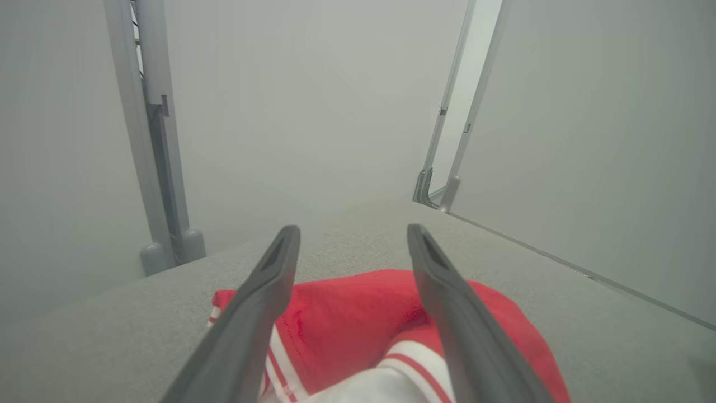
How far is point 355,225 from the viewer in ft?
1.424

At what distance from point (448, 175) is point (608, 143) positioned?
0.518 meters

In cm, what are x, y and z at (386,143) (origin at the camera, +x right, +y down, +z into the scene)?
(10.0, -17.2, 94.9)

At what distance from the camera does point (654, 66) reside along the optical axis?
62.8 cm

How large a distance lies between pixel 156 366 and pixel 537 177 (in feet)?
3.276

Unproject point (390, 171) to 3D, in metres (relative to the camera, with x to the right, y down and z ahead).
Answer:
(0.125, -0.084, 1.045)

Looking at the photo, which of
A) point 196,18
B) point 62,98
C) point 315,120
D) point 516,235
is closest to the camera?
point 62,98

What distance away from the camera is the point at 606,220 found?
2.447ft

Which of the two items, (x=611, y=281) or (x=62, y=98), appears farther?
(x=611, y=281)

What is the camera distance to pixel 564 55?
30.13 inches

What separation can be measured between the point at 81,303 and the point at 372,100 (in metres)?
0.743

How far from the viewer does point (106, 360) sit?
0.608 feet

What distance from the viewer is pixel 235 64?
0.501m

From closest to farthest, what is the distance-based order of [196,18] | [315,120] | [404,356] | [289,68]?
1. [404,356]
2. [196,18]
3. [289,68]
4. [315,120]

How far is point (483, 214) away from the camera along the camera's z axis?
102.3 cm

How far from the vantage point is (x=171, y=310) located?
0.775 feet

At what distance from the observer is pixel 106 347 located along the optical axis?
195 millimetres

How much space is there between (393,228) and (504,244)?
7.31 inches

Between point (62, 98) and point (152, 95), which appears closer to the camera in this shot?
point (62, 98)

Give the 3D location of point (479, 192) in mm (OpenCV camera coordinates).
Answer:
(450, -6, 1023)

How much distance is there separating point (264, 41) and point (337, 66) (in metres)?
0.195

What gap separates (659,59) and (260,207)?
1.030 meters

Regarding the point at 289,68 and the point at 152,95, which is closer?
the point at 152,95
